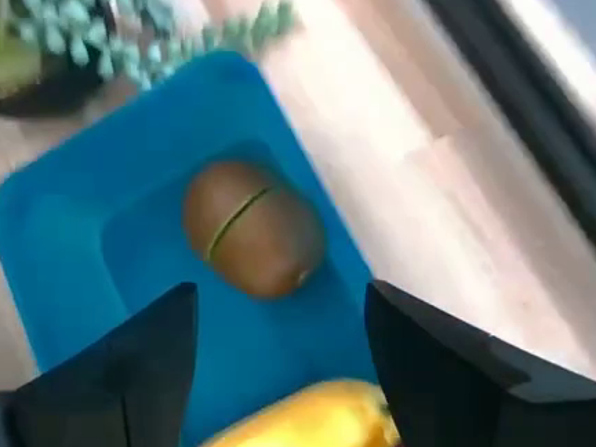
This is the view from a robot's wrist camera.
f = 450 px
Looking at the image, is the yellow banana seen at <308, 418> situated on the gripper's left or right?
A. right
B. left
A.
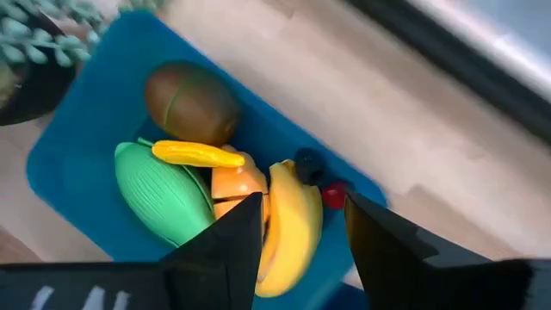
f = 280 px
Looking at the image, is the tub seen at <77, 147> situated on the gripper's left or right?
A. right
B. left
B.
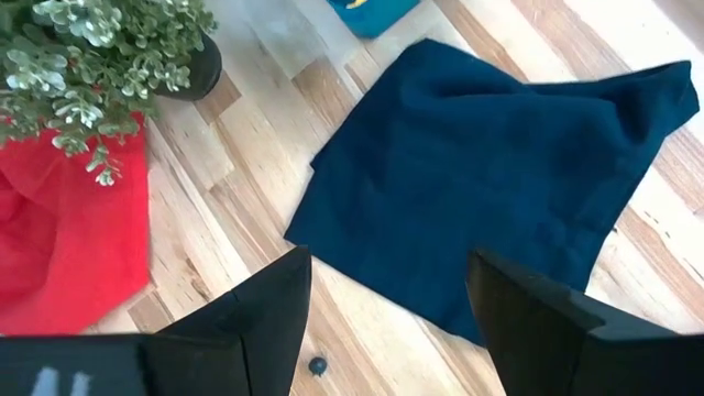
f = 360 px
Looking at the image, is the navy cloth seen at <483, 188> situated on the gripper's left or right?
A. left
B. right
B.
